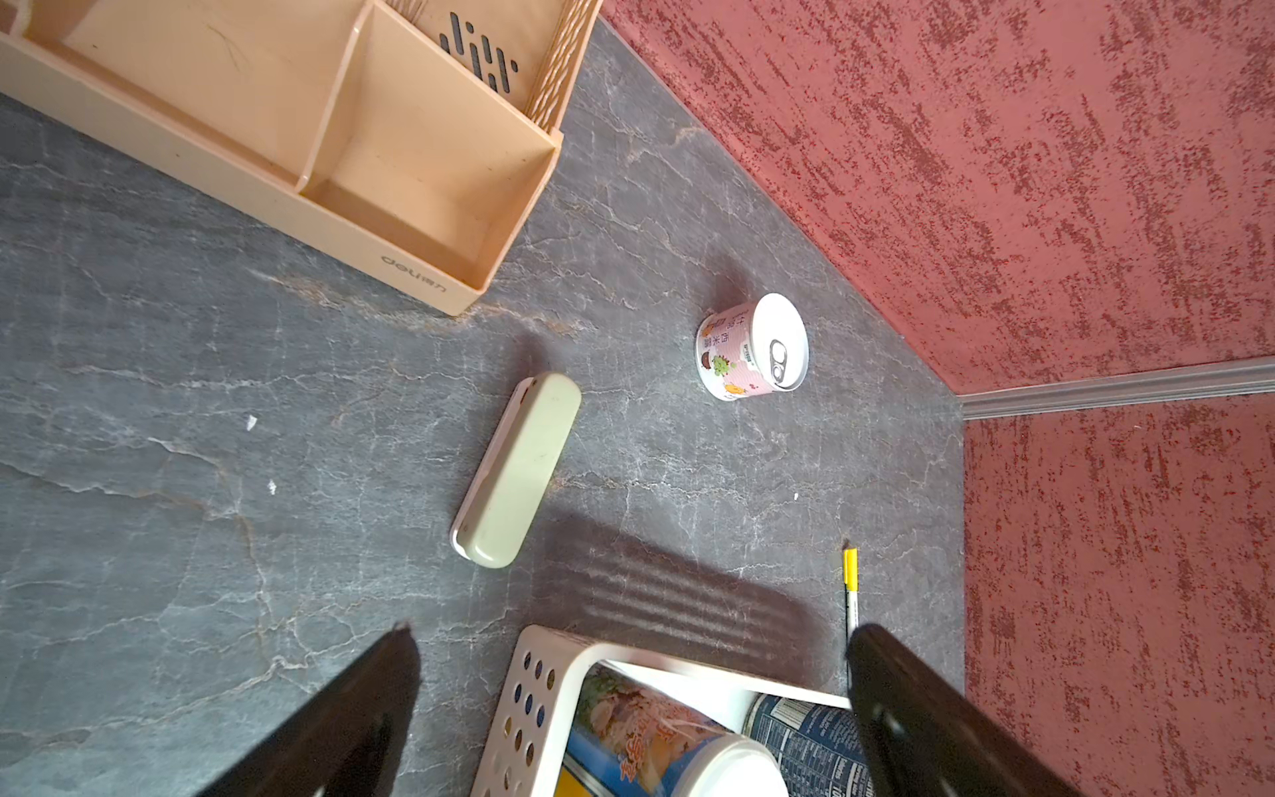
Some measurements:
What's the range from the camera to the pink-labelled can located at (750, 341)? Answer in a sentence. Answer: The camera is 342 mm from the pink-labelled can located at (750, 341).
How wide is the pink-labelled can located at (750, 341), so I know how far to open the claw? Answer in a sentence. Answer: My estimate is 95 mm.
